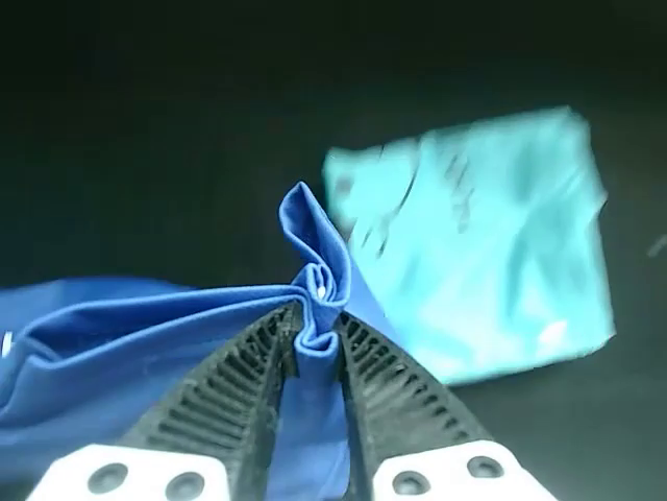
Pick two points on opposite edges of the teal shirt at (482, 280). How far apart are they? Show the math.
Actual size ≈ 17.2 cm
Opposite edges: (453, 127), (500, 375)
Apparent size = √((500 − 453)² + (375 − 127)²) = 252 px
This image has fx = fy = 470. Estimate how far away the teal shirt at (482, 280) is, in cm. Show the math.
Depth = focal length × actual size / apparent size = 470 × 17.2 / 252 = 32.1 cm
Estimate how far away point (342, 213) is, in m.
0.291
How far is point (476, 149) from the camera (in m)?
0.317
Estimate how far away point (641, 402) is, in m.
0.311
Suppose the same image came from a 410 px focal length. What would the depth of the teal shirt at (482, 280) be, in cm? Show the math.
Depth = focal length × actual size / apparent size = 410 × 17.2 / 252 = 28.0 cm
